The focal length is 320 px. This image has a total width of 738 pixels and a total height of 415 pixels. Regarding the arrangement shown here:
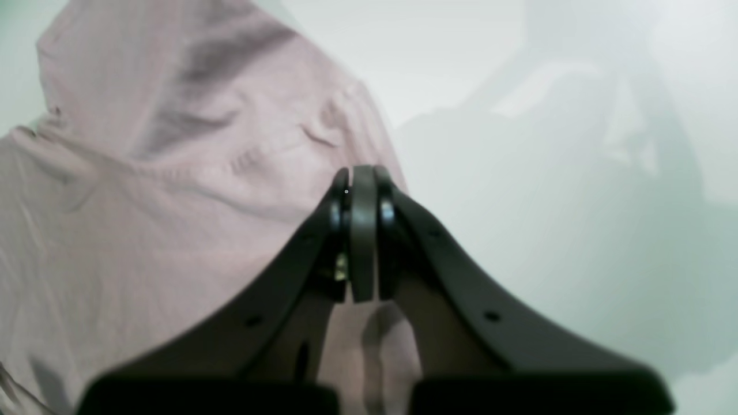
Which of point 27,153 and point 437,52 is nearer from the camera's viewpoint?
point 437,52

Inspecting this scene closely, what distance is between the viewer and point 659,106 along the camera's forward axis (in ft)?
0.42

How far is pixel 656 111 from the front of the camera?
128 millimetres

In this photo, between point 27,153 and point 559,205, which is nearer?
point 559,205

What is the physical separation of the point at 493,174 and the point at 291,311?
121mm

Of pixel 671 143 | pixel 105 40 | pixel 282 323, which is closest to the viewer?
pixel 282 323

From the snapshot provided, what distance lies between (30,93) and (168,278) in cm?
17.1

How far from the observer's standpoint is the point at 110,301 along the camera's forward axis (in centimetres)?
20.8

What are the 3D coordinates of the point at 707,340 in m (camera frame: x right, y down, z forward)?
(0.148, 0.058, 0.136)

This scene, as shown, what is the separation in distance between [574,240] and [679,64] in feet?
0.27

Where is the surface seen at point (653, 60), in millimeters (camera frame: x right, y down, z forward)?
(115, -60, 126)

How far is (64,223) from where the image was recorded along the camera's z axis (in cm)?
21.1

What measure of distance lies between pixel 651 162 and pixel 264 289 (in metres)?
0.16

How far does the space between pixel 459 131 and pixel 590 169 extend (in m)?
0.06

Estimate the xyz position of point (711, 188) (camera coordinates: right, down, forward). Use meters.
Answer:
(0.140, -0.008, 0.127)

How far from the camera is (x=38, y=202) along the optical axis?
0.21 meters

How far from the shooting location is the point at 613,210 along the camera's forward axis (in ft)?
0.45

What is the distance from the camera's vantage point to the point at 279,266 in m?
0.07

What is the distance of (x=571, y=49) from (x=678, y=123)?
2.06 inches

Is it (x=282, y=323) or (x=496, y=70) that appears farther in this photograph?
(x=496, y=70)

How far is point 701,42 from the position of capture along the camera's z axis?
0.397ft

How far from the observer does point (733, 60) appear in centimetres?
11.9

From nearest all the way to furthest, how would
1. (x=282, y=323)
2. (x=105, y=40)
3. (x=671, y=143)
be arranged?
(x=282, y=323) → (x=671, y=143) → (x=105, y=40)
